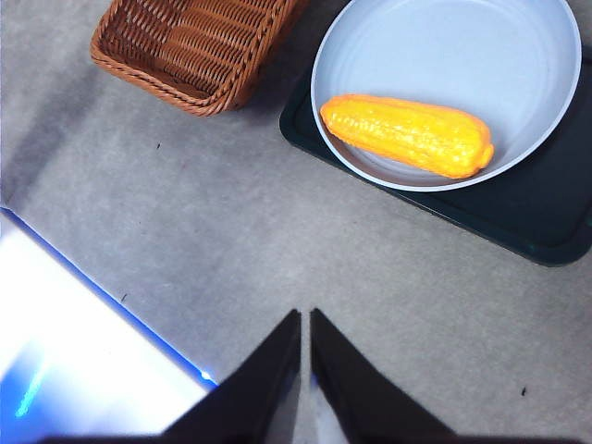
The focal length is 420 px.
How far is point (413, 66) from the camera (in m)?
0.358
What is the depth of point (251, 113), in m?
0.412
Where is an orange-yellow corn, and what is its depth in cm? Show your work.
Position in the image: (407, 136)
Opposite edges: (326, 103), (492, 156)
Span in the image = √((492 - 326)² + (156 - 103)²) = 174 px
Physical span ≈ 13.3 cm
Distance from the camera = focal length × physical span / span in the image = 420 × 13.3 / 174 = 32.1 cm
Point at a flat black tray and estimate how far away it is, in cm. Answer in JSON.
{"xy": [546, 213], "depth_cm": 29.7}
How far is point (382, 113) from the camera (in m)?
0.314
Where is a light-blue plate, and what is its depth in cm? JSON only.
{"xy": [481, 55], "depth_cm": 33.8}
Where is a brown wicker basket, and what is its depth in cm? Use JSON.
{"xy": [186, 55], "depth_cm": 43.9}
